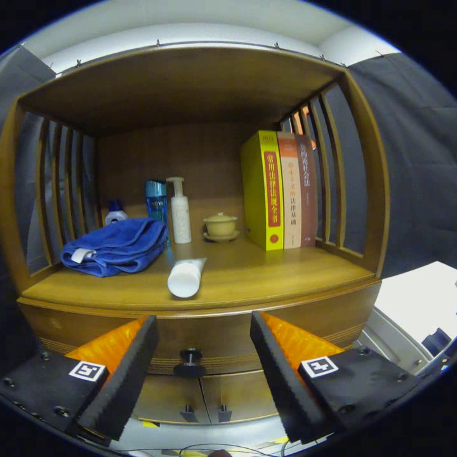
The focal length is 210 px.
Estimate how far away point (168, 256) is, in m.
0.403
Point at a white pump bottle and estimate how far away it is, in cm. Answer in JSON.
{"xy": [179, 212], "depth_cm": 49.2}
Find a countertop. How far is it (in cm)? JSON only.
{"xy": [275, 279], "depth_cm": 25.0}
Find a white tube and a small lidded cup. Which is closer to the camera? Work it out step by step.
White tube: pixel (186, 277), depth: about 21.8 cm
Small lidded cup: pixel (221, 225), depth: about 47.2 cm
Compare the depths: 21.8 < 47.2
Answer: white tube
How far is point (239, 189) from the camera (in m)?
0.528
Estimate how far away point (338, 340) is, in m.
0.206
